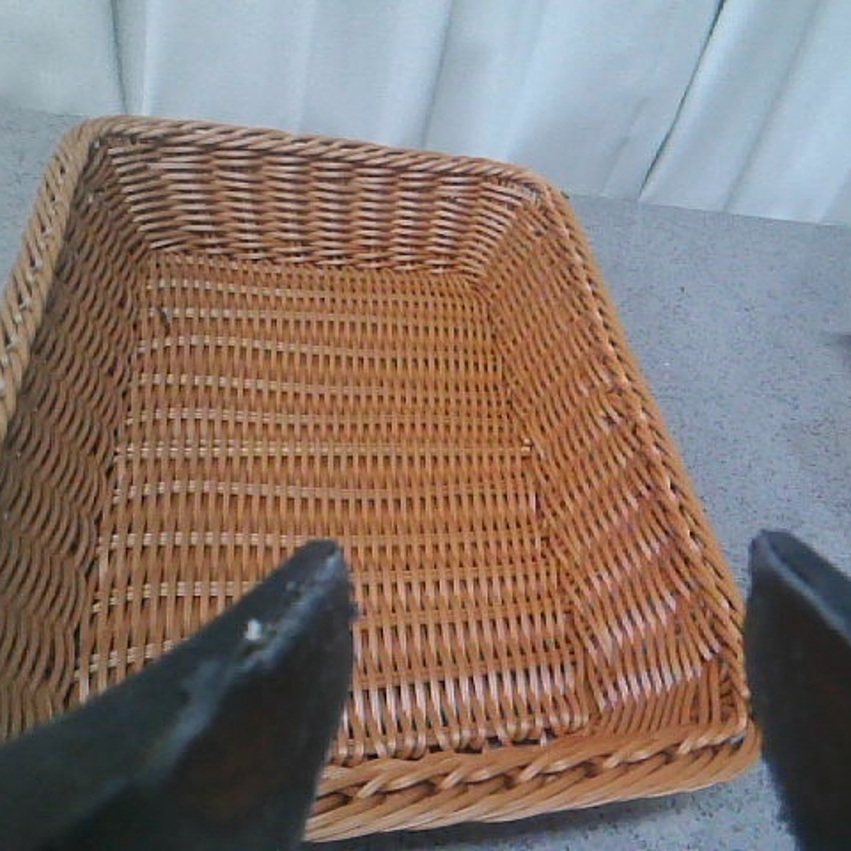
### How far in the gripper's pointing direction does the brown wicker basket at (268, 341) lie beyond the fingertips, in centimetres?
29.1 centimetres.

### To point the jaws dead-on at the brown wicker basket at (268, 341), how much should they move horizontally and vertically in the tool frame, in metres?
0.124 metres left, 0.049 metres down.

